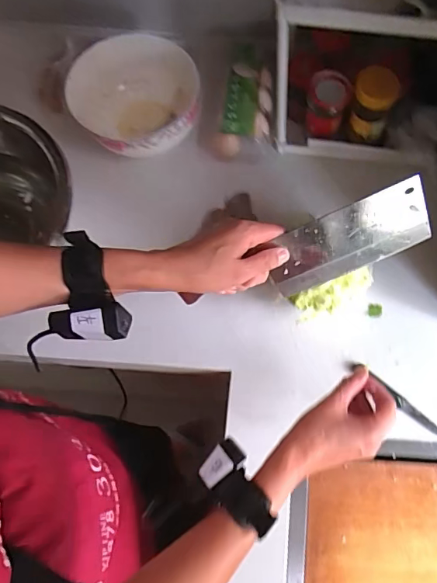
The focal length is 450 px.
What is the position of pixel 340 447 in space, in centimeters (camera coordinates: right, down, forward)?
(12.2, 15.6, 41.9)

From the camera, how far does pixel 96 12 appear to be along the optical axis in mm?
865

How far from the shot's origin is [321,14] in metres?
0.54

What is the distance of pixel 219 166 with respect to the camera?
792mm

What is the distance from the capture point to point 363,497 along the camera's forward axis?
59.0cm

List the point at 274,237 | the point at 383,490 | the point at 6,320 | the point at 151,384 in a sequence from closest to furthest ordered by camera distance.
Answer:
the point at 274,237 < the point at 383,490 < the point at 6,320 < the point at 151,384

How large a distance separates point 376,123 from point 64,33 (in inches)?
22.92

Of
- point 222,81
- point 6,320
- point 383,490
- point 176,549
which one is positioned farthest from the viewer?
point 222,81

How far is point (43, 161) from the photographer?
74.6cm

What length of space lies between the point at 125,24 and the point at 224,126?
0.30 meters

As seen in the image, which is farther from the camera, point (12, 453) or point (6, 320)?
point (6, 320)

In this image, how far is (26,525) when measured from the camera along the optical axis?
39.9 centimetres

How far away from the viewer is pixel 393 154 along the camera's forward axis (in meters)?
0.70

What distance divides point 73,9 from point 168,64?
0.706 feet

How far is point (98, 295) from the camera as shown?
449 mm

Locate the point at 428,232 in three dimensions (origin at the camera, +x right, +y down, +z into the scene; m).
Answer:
(0.234, -0.065, 0.470)

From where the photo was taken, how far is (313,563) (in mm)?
571

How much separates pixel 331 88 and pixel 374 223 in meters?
0.34

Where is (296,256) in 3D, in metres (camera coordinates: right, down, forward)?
(0.088, -0.036, 0.484)

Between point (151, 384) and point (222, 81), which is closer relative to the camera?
point (222, 81)

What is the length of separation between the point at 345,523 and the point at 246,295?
1.155 feet

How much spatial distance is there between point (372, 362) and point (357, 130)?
0.38 meters
